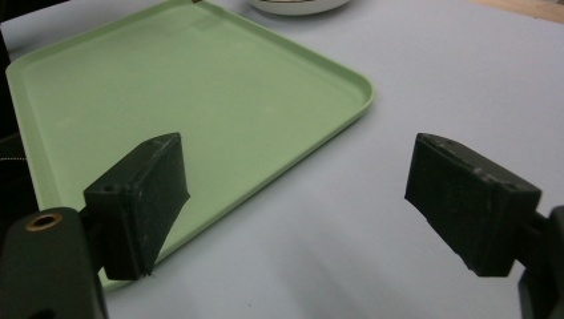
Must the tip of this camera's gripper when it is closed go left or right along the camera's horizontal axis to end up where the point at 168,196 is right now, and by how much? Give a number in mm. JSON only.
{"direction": "left", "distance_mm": 43}

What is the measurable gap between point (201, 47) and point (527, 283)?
1.191 ft

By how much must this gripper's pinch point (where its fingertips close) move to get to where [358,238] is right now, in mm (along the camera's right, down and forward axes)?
(38, 41, 62)

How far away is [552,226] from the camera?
63mm

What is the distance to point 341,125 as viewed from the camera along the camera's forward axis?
22.4cm

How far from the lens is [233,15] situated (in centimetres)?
37.9

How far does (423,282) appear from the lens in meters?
0.153

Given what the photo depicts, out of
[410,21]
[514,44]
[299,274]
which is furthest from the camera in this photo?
[410,21]

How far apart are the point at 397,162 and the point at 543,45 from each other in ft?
0.704

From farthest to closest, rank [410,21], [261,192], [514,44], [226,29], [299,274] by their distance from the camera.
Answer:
[226,29] > [410,21] > [514,44] > [261,192] > [299,274]

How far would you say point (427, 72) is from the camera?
0.274 meters

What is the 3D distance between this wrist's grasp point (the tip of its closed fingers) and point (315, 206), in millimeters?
86

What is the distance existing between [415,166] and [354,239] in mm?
89

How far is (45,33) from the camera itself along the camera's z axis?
0.447 meters

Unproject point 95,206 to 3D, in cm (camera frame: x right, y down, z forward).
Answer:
(-4.4, 1.1, 6.8)

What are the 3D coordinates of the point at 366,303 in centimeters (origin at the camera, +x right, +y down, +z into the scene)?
(4.4, 7.6, 15.0)

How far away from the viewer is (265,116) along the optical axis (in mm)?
254

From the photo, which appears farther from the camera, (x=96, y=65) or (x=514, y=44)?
(x=96, y=65)

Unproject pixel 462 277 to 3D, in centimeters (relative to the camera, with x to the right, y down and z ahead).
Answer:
(9.6, 6.3, 15.3)

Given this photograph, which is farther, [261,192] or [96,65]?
[96,65]

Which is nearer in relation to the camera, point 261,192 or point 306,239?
point 306,239

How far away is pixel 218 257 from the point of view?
17.8cm

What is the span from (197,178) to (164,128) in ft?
0.241

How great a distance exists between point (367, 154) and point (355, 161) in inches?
0.45

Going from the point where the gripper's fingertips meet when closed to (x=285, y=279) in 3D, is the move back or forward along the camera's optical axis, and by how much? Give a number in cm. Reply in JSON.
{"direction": "forward", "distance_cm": 5.1}

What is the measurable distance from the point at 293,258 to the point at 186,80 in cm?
22.4

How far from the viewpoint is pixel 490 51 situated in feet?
0.931
